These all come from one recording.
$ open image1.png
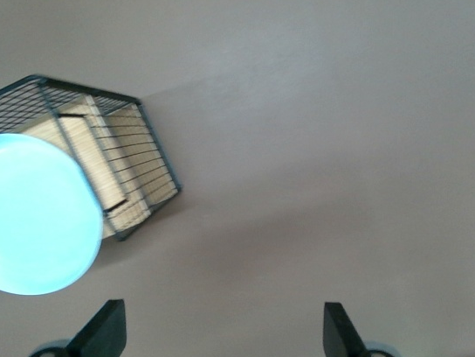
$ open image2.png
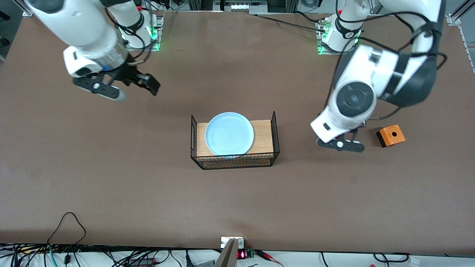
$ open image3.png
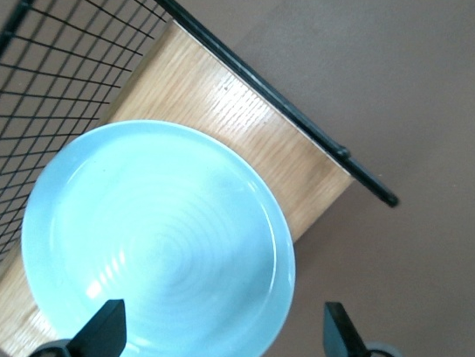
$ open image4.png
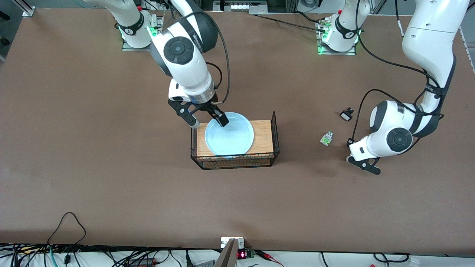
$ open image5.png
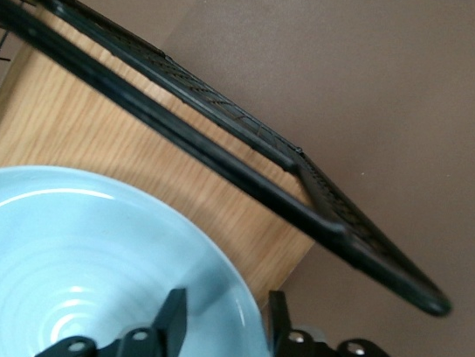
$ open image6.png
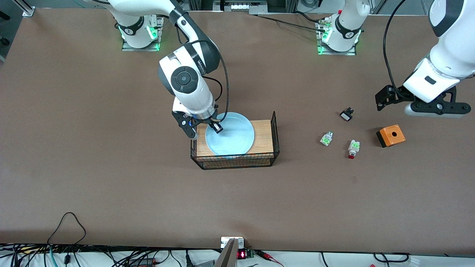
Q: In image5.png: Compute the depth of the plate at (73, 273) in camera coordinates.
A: 15.9 cm.
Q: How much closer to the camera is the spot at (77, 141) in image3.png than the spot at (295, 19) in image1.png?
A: 28.0 cm.
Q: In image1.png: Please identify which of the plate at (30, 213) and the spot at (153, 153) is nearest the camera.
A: The plate at (30, 213).
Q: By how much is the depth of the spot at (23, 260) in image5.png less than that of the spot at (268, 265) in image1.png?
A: 40.1 cm.
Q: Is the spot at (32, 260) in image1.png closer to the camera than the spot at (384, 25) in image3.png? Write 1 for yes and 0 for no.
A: 0
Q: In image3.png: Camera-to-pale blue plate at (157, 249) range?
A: 23.5 cm.
